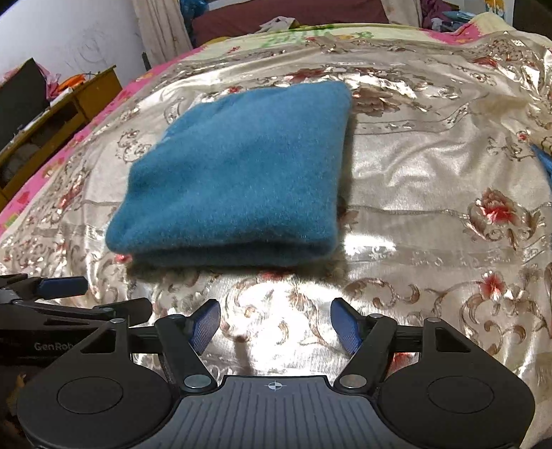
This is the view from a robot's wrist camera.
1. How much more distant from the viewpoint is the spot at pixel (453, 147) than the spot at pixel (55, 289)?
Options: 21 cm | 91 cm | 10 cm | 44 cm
10 cm
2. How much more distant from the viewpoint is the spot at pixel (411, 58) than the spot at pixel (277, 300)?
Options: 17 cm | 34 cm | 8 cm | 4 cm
34 cm
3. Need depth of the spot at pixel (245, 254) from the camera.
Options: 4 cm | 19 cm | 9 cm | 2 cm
19 cm
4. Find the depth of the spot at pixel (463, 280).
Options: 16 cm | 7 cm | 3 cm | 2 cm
16 cm
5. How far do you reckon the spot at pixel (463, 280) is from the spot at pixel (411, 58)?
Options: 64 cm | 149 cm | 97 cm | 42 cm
64 cm
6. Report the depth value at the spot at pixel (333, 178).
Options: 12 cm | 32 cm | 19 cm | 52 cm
19 cm
